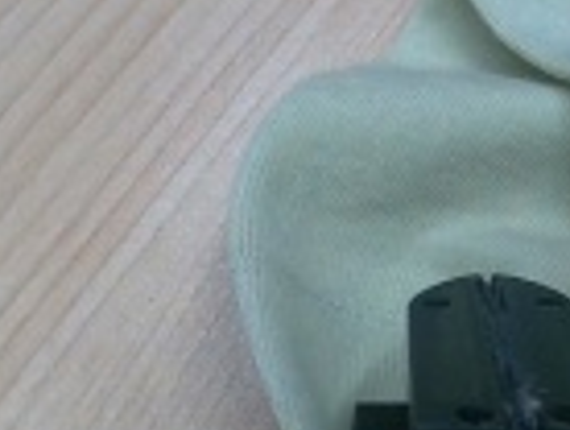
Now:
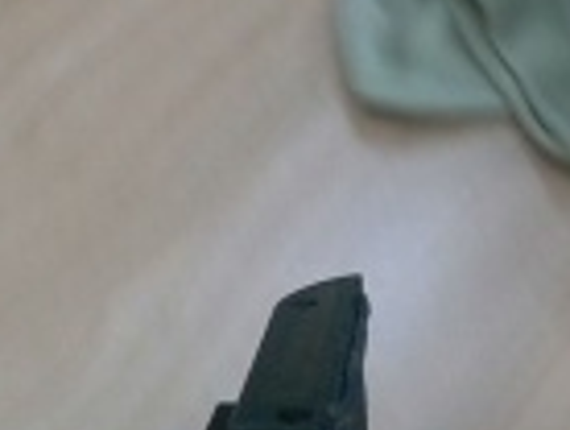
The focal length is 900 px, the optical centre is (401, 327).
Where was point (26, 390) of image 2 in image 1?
out of view
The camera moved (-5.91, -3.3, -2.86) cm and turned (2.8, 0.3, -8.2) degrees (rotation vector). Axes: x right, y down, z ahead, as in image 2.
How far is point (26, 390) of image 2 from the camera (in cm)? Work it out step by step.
In image 1: out of view, so can't triangulate
Depth by eye ≈ 16.3 cm
